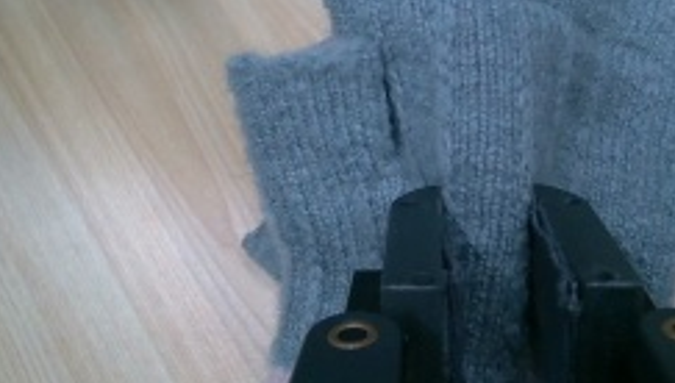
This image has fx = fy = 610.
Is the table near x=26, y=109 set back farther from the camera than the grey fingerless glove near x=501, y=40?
Yes

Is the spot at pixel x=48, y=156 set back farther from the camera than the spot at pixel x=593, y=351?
Yes

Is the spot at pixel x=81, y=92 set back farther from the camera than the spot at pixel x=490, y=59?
Yes

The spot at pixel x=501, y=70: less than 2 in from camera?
No

